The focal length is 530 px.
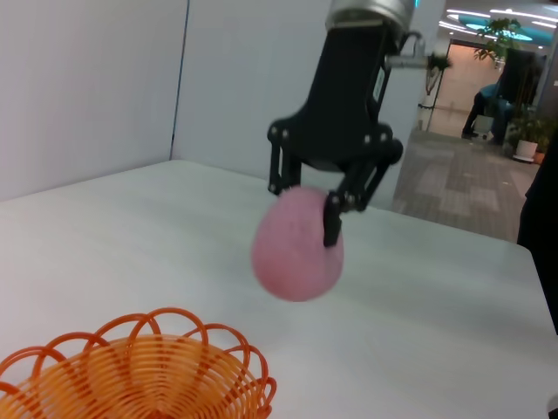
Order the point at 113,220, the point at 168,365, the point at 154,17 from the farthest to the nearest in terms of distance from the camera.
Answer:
the point at 154,17 → the point at 113,220 → the point at 168,365

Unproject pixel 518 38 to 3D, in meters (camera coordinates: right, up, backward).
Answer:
(1.430, 1.011, -3.131)

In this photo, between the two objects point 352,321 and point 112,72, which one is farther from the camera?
point 112,72

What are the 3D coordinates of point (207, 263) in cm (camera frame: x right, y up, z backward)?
(-6.1, -4.8, -49.7)

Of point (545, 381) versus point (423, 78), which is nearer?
point (545, 381)

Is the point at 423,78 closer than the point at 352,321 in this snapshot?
No

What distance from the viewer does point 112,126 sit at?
693 millimetres

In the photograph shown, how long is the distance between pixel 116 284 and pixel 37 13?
296 mm

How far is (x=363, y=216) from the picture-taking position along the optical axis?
736 millimetres

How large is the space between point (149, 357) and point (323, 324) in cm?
16.9

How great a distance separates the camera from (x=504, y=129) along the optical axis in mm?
3420

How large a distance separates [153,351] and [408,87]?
22.78 inches

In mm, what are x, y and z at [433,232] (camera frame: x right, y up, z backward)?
(216, -28, -719)

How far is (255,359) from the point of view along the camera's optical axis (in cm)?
35.9

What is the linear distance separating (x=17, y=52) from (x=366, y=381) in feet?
1.451

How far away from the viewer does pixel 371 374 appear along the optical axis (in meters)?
0.368

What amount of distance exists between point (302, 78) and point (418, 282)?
1.223 ft

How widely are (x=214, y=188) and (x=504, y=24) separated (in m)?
2.971

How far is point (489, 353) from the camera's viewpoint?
425 mm

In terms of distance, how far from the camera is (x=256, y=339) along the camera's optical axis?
384 millimetres

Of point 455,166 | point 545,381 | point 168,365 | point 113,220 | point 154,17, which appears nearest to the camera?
point 168,365

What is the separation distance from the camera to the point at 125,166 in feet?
2.443

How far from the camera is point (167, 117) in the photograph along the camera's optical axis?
0.814 m
